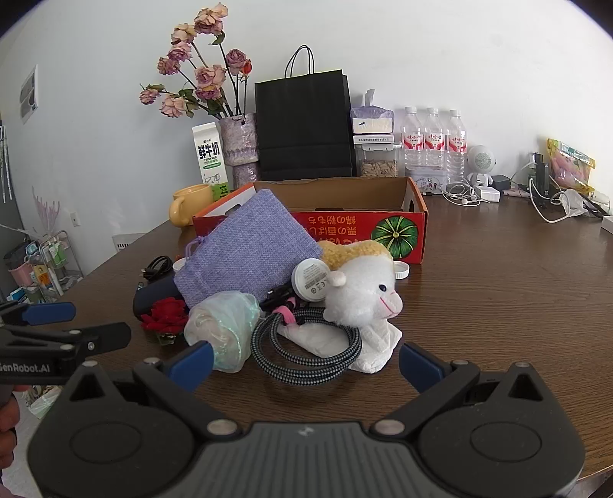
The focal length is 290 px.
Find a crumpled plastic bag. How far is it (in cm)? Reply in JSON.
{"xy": [226, 326], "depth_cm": 20.3}
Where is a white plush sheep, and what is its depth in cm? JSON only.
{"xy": [364, 291], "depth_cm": 21.3}
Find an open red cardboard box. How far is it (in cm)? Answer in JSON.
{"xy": [418, 226], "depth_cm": 32.1}
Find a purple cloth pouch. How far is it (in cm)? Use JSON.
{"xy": [249, 249], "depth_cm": 27.8}
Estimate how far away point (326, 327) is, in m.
0.252
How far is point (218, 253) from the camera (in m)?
0.283
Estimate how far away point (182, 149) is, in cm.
89.5
